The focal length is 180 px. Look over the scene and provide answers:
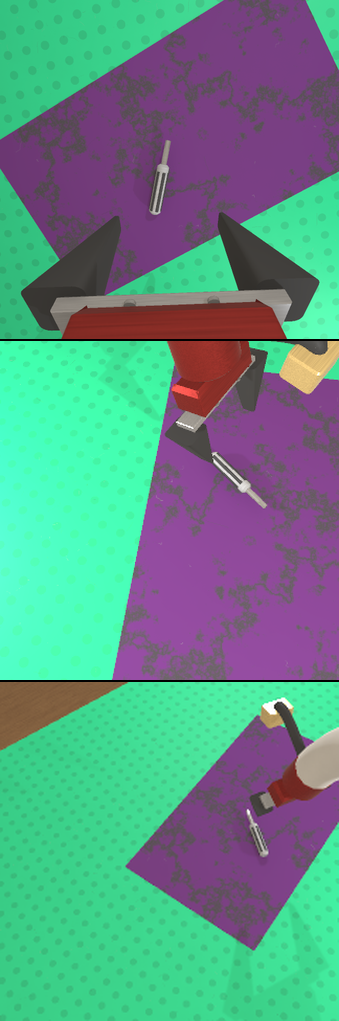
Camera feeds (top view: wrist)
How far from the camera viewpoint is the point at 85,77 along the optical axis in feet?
0.766

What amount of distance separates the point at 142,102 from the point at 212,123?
9.6 centimetres

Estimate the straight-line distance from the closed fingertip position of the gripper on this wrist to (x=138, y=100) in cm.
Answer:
16.7

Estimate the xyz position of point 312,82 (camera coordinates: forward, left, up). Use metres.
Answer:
(0.228, -0.182, 0.111)

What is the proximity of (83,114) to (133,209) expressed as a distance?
143 mm

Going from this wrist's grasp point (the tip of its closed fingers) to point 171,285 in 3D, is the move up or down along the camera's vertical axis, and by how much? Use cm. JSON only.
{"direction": "down", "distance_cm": 12.8}

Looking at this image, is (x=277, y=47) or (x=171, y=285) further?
(x=171, y=285)

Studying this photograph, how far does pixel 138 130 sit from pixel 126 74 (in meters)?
0.074

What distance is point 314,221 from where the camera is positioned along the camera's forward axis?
24.5cm

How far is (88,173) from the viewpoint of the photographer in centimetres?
24.5

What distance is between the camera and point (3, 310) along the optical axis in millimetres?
267

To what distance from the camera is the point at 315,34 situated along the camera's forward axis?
0.222 m

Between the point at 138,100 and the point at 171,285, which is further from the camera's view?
the point at 171,285

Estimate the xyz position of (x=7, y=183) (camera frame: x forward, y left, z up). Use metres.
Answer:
(0.249, 0.225, -0.020)

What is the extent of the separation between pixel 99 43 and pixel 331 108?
1.015 feet

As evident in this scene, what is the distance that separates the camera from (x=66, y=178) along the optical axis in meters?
0.246

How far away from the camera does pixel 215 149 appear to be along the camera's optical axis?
238 millimetres

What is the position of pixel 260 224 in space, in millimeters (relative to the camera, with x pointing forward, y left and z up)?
(247, -126, -77)

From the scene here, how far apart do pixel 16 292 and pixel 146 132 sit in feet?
0.996

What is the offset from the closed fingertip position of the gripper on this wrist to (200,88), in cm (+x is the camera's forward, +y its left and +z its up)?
(9.5, -4.0, 14.4)

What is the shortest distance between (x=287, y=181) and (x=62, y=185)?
0.307 meters

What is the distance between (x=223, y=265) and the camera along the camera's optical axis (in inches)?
9.99

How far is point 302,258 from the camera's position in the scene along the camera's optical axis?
25.1 centimetres

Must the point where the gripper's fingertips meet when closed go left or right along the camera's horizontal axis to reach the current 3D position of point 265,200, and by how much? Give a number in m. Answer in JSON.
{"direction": "right", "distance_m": 0.130}
